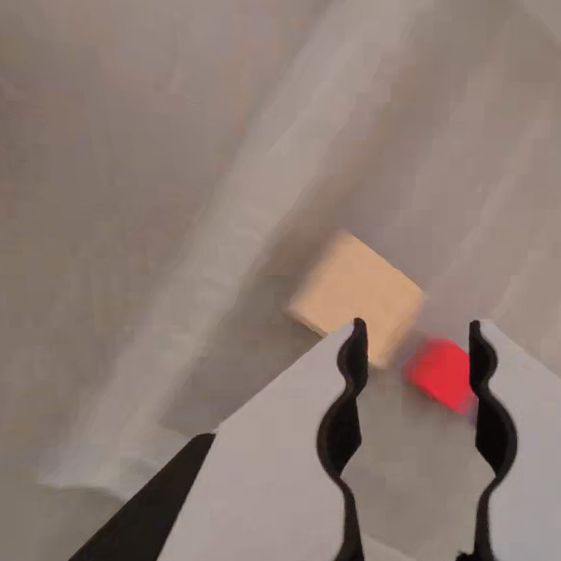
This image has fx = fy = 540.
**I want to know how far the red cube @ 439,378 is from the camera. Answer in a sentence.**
As far as I can tell, the red cube @ 439,378 is 9.1 inches from the camera.

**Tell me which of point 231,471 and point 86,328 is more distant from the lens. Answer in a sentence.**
Checking point 231,471 against point 86,328, the farther from the camera turns out to be point 86,328.

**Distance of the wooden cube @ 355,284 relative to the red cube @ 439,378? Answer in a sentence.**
A string stretched from the red cube @ 439,378 to the wooden cube @ 355,284 would measure 2.3 inches.

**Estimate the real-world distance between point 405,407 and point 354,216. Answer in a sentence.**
Point 354,216 lies at a distance from point 405,407 of about 3.8 inches.

